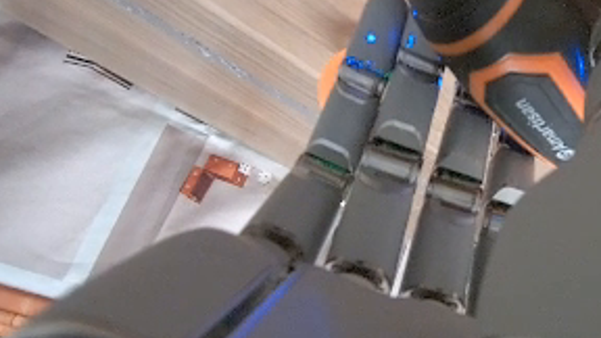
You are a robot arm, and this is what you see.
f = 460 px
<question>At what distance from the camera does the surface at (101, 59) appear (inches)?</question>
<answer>22.8</answer>
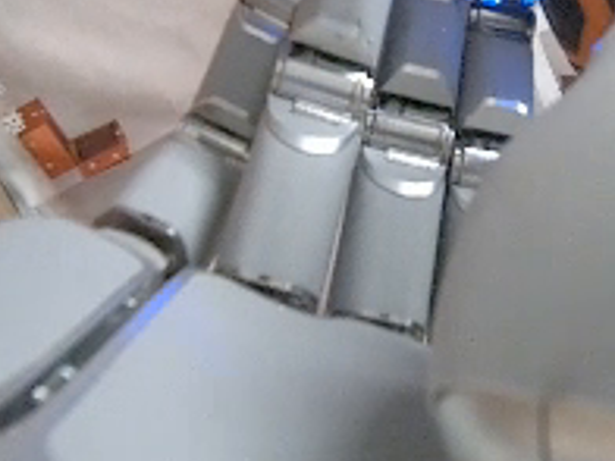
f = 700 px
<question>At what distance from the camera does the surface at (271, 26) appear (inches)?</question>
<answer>4.8</answer>
